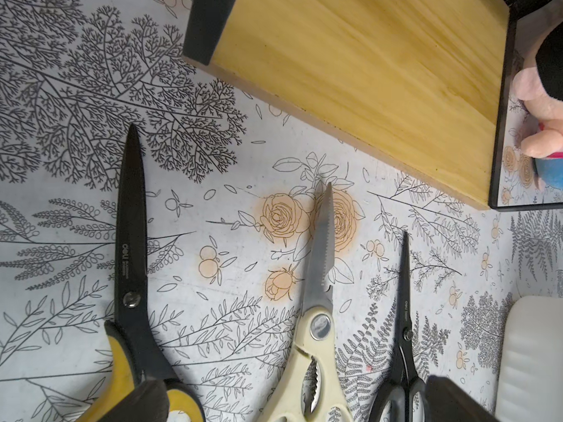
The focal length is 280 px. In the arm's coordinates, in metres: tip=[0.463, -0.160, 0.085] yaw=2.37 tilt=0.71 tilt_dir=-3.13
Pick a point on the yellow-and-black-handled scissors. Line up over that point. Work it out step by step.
Yellow-and-black-handled scissors: pixel (140, 362)
Spot straight below the gripper: (224, 330)
Gap right in the image ~ -0.041 m
Gap up in the image ~ -0.005 m
Image right, in the arm's axes = (cos(yaw), sin(yaw)) = (cos(2.37), sin(2.37)) = (-0.717, 0.697)
Image up, in the arm's axes = (-sin(yaw), cos(yaw)) = (-0.697, -0.717)
Move = gap right * image right + gap up * image up = -0.041 * (-0.717, 0.697) + (-0.005) * (-0.697, -0.717) = (0.033, -0.025) m
New position = tip + move = (0.463, -0.160) + (0.033, -0.025) = (0.496, -0.185) m
Length of the move = sqrt(0.033**2 + (-0.025)**2) = 0.041 m
Already lined up (within 0.02 m)? 0.041 >= 0.02, so no
